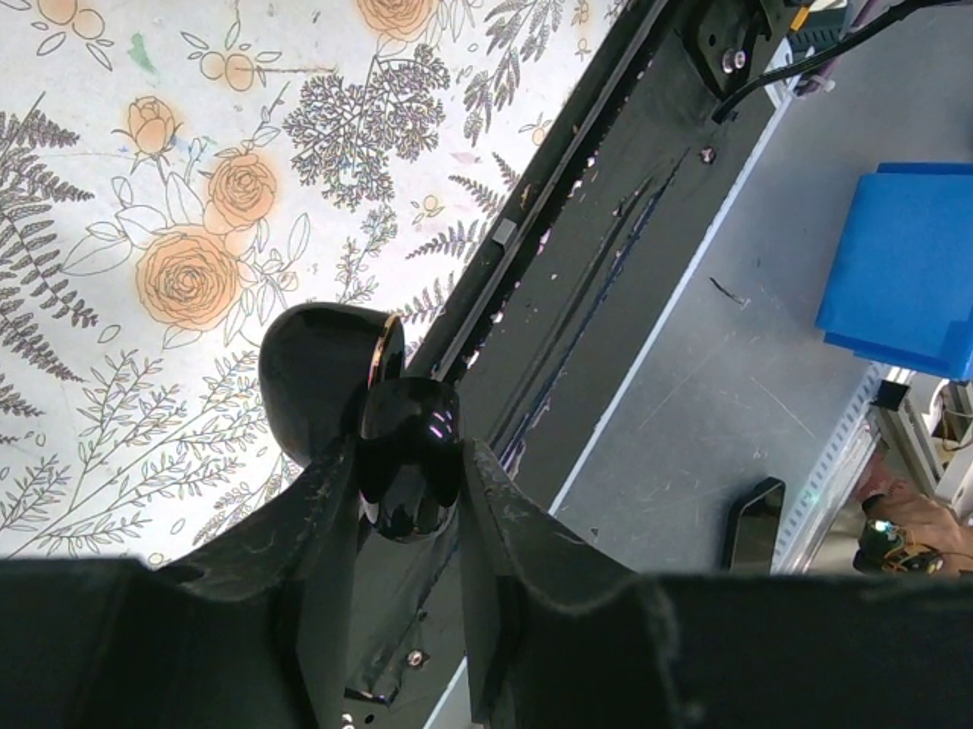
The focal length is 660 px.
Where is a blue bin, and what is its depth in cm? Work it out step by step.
Position in the image: (938, 216)
Opposite edges: (924, 371), (950, 165)
Apparent span = √((950 − 924)² + (371 − 165)²) = 208 px
Physical span ≈ 15.4 cm
Depth = focal length × physical span / apparent span = 660 × 15.4 / 208 = 48.9 cm
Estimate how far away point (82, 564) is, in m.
0.035
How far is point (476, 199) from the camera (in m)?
0.321
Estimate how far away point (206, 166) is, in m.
0.246
